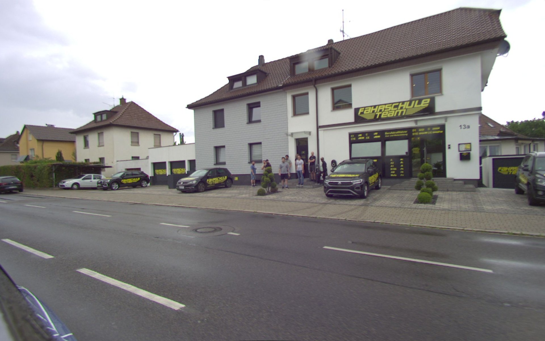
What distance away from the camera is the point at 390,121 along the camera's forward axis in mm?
15273

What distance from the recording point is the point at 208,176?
709 inches

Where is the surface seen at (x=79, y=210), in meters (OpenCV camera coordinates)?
(-8.14, 1.74, 12.23)

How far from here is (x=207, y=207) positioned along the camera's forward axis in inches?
478

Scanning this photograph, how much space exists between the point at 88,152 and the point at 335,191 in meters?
33.5

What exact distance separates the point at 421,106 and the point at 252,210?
10274 millimetres

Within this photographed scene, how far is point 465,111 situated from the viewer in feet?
44.0

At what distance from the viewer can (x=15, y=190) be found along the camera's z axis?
24684mm

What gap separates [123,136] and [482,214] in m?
33.4

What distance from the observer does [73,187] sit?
85.1 feet

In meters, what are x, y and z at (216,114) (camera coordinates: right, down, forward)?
(-4.14, -4.28, 22.75)

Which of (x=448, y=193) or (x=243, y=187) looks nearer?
(x=448, y=193)

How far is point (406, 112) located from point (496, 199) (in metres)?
6.26

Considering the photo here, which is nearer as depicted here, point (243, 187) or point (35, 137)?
point (243, 187)

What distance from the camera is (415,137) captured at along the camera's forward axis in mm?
14625

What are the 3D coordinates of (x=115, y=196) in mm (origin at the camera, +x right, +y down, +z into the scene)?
(-9949, 1698, 18493)

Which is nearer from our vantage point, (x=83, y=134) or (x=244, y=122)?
(x=244, y=122)

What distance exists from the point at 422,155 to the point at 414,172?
0.95 metres

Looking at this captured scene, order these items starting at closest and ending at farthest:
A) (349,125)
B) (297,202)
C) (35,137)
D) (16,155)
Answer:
(297,202)
(349,125)
(35,137)
(16,155)

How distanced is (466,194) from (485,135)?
12.2 feet

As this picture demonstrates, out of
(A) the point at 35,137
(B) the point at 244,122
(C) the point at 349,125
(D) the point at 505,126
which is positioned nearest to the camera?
(C) the point at 349,125

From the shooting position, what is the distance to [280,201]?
1228cm

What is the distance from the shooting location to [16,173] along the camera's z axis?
30.9 meters
